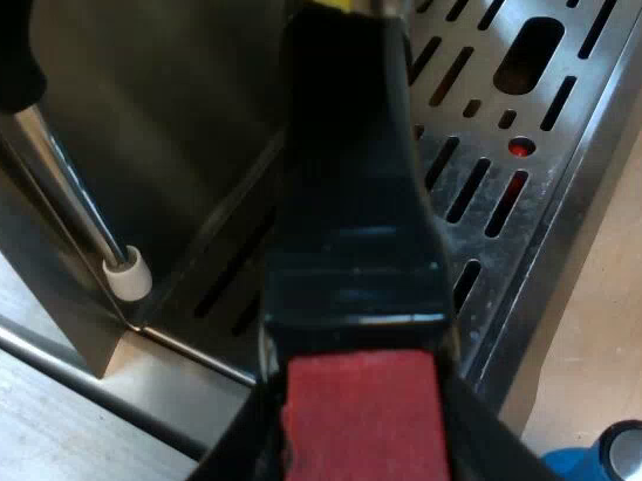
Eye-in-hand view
farther from lens, the blue tamper or the spot at [615, 364]: The spot at [615, 364].
steam wand pixel: [75, 201]
the spot at [204, 453] depth: 89mm.
